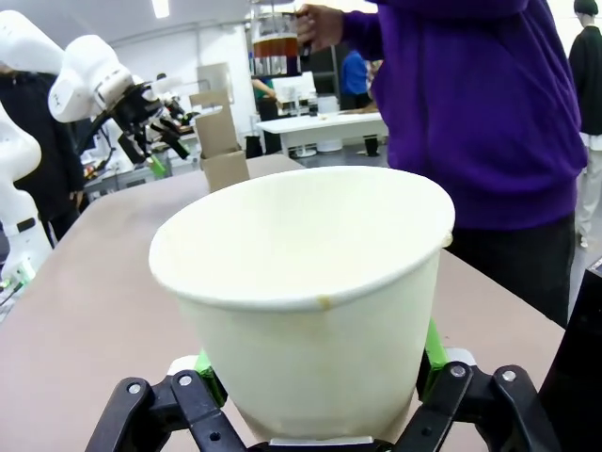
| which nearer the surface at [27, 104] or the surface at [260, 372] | surface at [260, 372] |
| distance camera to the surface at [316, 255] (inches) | 6 |
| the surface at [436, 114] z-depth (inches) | 15 |
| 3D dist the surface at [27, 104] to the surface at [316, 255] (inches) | 65 |
